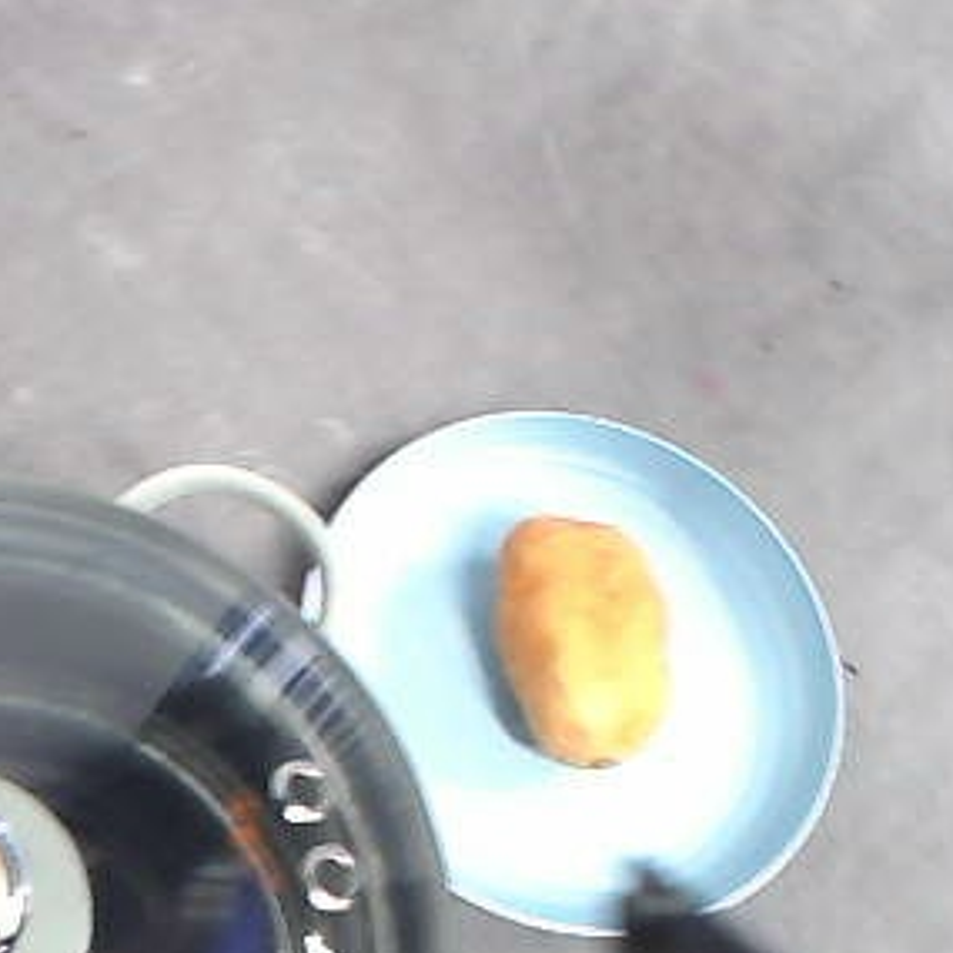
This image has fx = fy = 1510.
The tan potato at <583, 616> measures 5.7 cm across.
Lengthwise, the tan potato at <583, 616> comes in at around 8.6 cm.
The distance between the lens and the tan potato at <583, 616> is 52.1 cm.
